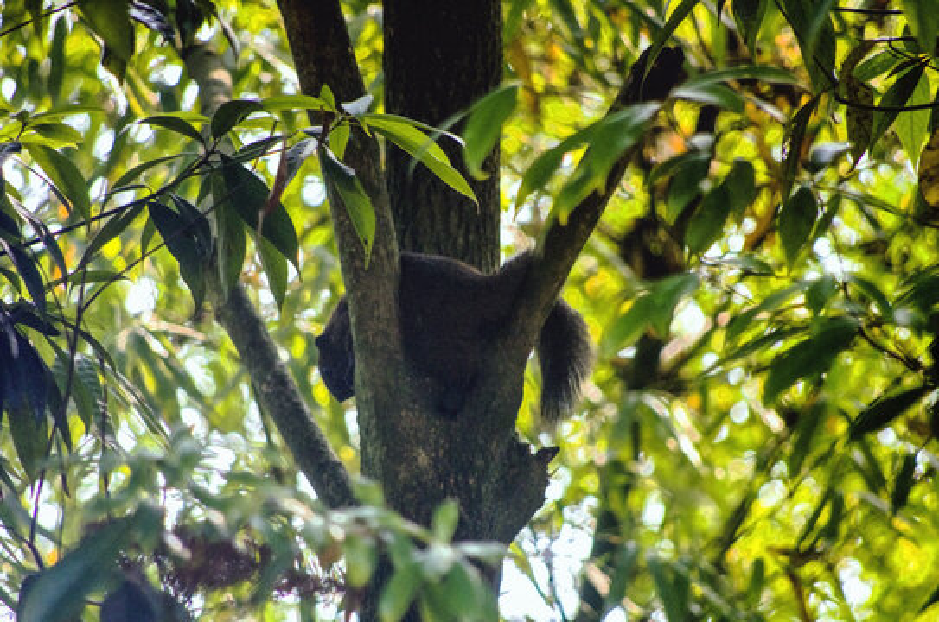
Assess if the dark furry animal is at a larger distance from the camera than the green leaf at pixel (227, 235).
Yes
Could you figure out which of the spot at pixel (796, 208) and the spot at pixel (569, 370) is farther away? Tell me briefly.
The spot at pixel (569, 370), I'd say.
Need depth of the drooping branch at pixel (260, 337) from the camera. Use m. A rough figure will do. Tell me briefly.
Estimated at 1.5 metres.
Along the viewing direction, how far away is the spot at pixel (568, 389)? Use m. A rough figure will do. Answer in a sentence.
It's about 1.7 metres away.
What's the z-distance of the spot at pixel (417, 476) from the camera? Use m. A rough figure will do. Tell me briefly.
About 1.3 metres.
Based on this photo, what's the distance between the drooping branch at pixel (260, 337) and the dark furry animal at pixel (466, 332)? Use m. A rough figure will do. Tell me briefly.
Approximately 0.2 metres.
